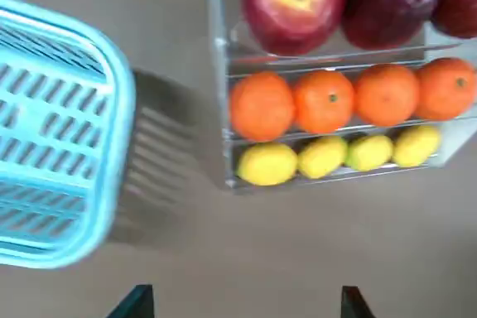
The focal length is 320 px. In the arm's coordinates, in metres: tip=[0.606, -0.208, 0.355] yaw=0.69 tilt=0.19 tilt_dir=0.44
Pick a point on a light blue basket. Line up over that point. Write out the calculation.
Light blue basket: pixel (67, 84)
Going straight down, the gripper lands at: (223, 181)
Gap right in the image: about -0.209 m
Gap up in the image: about 0.141 m
Image right, in the arm's axes = (cos(yaw), sin(yaw)) = (cos(0.69), sin(0.69)) = (0.771, 0.637)
Image up, in the arm's axes = (-sin(yaw), cos(yaw)) = (-0.637, 0.771)
Move = gap right * image right + gap up * image up = -0.209 * (0.771, 0.637) + 0.141 * (-0.637, 0.771) = (-0.251, -0.024) m
Target = tip + move = (0.606, -0.208) + (-0.251, -0.024) = (0.355, -0.232) m
Length of the move = sqrt((-0.251)^2 + (-0.024)^2) = 0.252 m
Lined up to begin with (within 0.02 m)? 0.252 >= 0.02, so no
